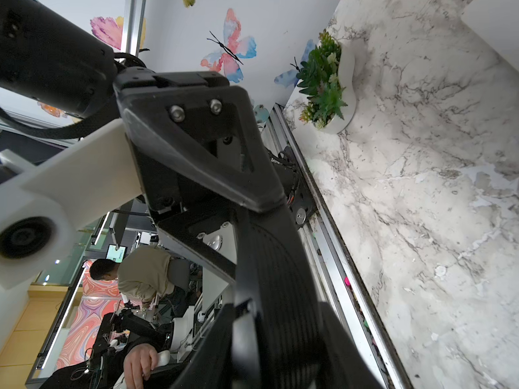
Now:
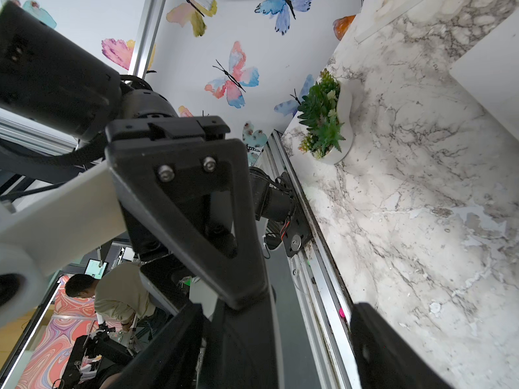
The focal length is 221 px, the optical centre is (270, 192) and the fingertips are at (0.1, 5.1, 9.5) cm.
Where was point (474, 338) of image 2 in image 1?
[479, 298]
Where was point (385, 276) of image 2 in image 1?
[390, 243]
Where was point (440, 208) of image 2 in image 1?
[448, 169]
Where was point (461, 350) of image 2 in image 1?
[466, 310]
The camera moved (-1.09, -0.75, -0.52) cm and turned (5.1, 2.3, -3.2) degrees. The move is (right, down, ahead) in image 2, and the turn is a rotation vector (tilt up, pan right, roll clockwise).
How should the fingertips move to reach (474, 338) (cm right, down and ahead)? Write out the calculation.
Same point in image 1: (479, 298)
Lens distortion: small
Without the rotation = (479, 298) rotated by (-5.1, -2.3, 3.2) degrees = (466, 331)
Parallax in x = 466 - 474 = -8 px, too small to triangulate
Depth ≈ 19.2 cm
Right of the camera ≈ 17.8 cm
Down from the camera ≈ 11.9 cm
From the fingertips = (right, down, depth) - fingertips = (17.8, 11.9, 19.2) - (0.1, 5.1, 9.5) = (17.7, 6.8, 9.7) cm
Between the fingers? no
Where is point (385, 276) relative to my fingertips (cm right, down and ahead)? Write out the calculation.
Same point in image 1: (390, 243)
Lens distortion: small
Without the rotation = (390, 243) rotated by (-5.1, -2.3, 3.2) degrees = (378, 269)
Parallax in x = 378 - 385 = -7 px, too small to triangulate
Depth ≈ 27.3 cm
Right of the camera ≈ 14.3 cm
Down from the camera ≈ 9.8 cm
From the fingertips = (right, down, depth) - fingertips = (14.3, 9.8, 27.3) - (0.1, 5.1, 9.5) = (14.2, 4.7, 17.8) cm
Between the fingers? no
